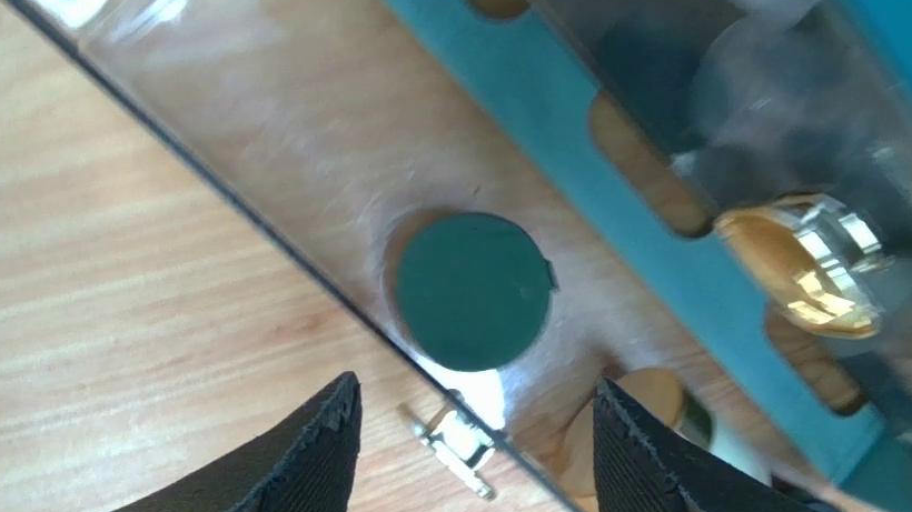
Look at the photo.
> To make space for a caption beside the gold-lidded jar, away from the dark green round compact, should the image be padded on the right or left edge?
right
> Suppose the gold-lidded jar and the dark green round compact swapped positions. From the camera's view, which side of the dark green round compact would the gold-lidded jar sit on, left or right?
left
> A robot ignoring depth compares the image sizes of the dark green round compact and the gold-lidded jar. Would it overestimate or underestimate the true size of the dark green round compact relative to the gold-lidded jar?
underestimate
